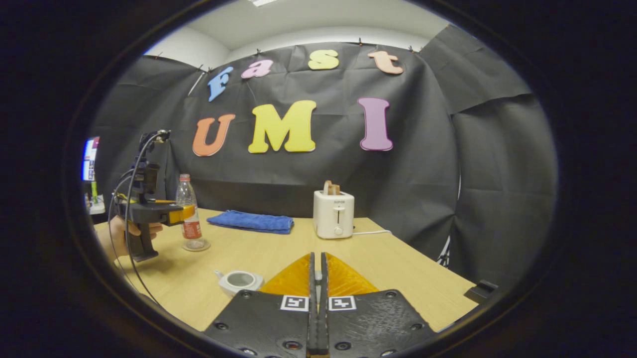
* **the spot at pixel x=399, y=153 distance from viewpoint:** 70.3 centimeters
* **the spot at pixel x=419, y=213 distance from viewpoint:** 69.3 centimeters
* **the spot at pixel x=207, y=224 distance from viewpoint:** 58.5 centimeters
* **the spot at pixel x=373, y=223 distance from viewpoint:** 74.4 centimeters
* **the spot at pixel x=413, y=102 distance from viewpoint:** 62.4 centimeters
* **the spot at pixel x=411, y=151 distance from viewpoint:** 67.8 centimeters
